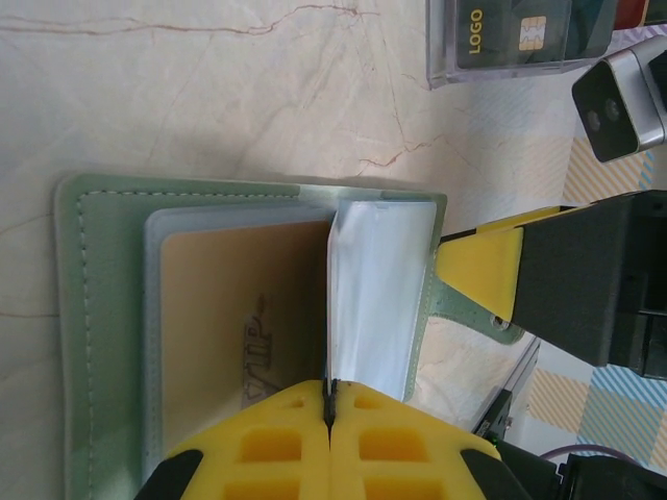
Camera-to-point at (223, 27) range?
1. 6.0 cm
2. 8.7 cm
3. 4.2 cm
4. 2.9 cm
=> 2.
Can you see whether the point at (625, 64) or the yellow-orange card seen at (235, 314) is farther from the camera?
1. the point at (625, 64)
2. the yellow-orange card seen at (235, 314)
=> 1.
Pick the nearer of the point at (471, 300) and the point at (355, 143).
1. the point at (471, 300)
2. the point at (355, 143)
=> 2.
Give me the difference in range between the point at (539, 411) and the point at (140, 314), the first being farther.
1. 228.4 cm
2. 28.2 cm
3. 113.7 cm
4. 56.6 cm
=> 4.
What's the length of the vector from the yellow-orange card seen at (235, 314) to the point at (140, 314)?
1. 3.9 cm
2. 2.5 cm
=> 2.
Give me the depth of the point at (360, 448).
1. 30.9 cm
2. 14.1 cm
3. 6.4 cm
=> 3.
